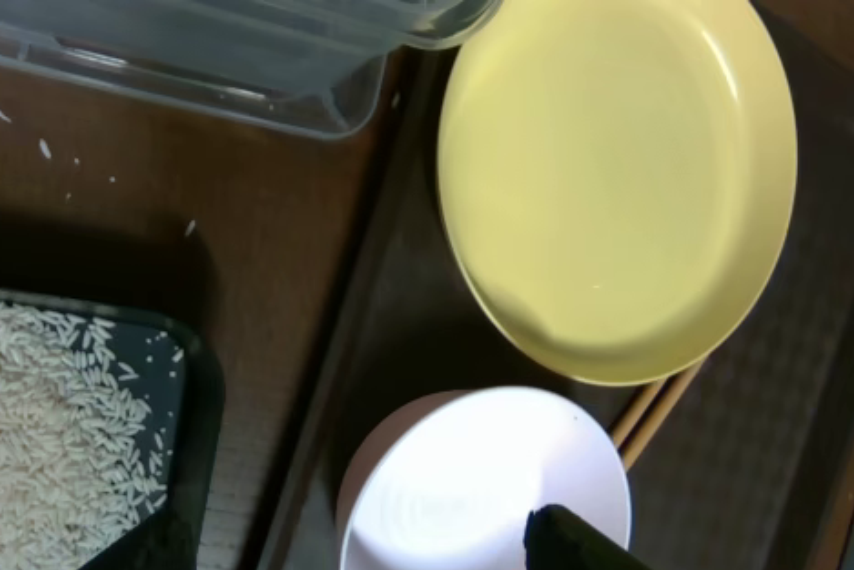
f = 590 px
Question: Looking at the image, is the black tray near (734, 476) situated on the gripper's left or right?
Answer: right

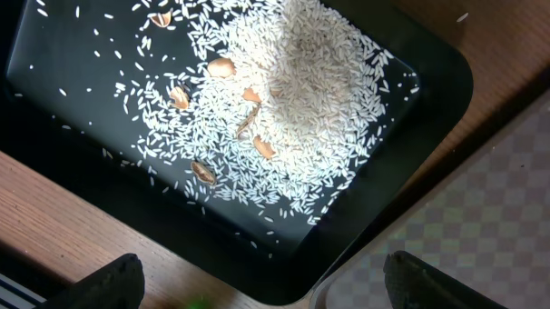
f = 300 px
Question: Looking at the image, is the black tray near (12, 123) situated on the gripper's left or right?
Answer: left

